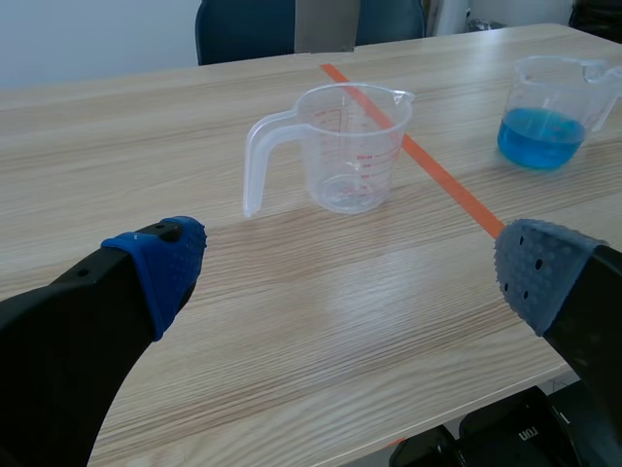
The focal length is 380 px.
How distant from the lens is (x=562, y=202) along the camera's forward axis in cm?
35.7

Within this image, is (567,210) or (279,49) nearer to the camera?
(567,210)

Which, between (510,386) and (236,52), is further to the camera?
(236,52)

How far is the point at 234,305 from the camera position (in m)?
0.274

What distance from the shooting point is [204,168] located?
1.310ft

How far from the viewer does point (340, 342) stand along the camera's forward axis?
0.824ft

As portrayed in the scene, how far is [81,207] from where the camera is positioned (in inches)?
13.91

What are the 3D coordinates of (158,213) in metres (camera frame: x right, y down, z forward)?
(-0.141, -0.024, 0.346)

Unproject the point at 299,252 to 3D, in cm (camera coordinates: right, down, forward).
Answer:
(-1.2, 1.0, 31.1)

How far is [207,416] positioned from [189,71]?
21.58 inches

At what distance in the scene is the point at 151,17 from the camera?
90.6cm

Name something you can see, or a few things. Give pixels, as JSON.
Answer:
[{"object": "empty beaker", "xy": [349, 146]}]

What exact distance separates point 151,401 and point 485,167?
1.212 ft

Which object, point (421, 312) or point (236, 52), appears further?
point (236, 52)

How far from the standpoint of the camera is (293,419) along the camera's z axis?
8.51 inches

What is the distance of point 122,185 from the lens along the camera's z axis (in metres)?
0.378

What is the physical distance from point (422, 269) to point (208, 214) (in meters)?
0.191

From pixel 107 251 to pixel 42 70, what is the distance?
102.0 centimetres
